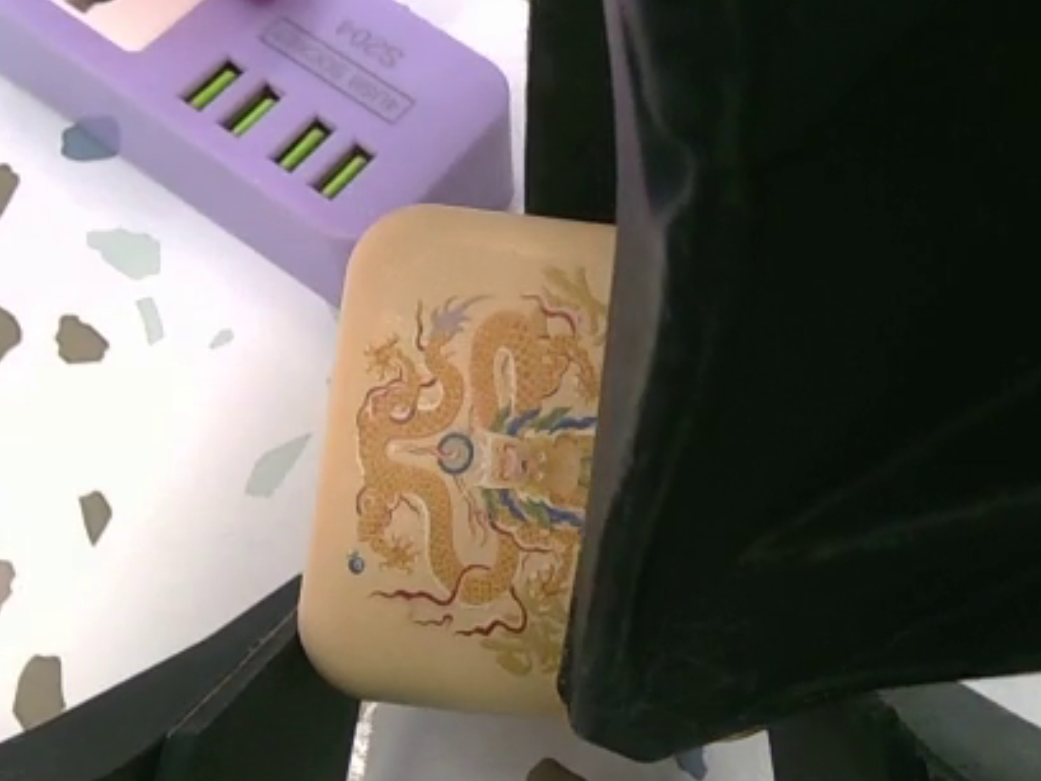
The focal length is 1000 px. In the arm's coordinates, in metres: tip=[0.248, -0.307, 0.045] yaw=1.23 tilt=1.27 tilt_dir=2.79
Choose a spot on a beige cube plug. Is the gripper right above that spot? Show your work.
Beige cube plug: at (474, 311)
Where the gripper would land: (562, 578)
Gap right in the image: about -0.009 m
Gap up in the image: about 0.015 m
Image right, in the arm's axes = (cos(yaw), sin(yaw)) = (cos(1.23), sin(1.23)) = (0.334, 0.942)
Image up, in the arm's axes = (-sin(yaw), cos(yaw)) = (-0.942, 0.334)
Move = gap right * image right + gap up * image up = -0.009 * (0.334, 0.942) + 0.015 * (-0.942, 0.334) = (-0.017, -0.003) m
New position = tip + move = (0.248, -0.307) + (-0.017, -0.003) = (0.231, -0.310) m
Distance to move = sqrt((-0.017)^2 + (-0.003)^2) = 0.017 m
Lined up (within 0.02 m)? 0.017 < 0.02, so yes
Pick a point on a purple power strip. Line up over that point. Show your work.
Purple power strip: at (304, 108)
Where the gripper would land: (562, 578)
Gap right in the image: about -0.049 m
Gap up in the image: about 0.088 m
Image right, in the arm's axes = (cos(yaw), sin(yaw)) = (cos(1.23), sin(1.23)) = (0.334, 0.942)
Image up, in the arm's axes = (-sin(yaw), cos(yaw)) = (-0.942, 0.334)
Move = gap right * image right + gap up * image up = -0.049 * (0.334, 0.942) + 0.088 * (-0.942, 0.334) = (-0.099, -0.017) m
New position = tip + move = (0.248, -0.307) + (-0.099, -0.017) = (0.149, -0.324) m
Distance to move = sqrt((-0.099)^2 + (-0.017)^2) = 0.100 m
Lined up before moving (within 0.02 m)? 0.100 >= 0.02, so no
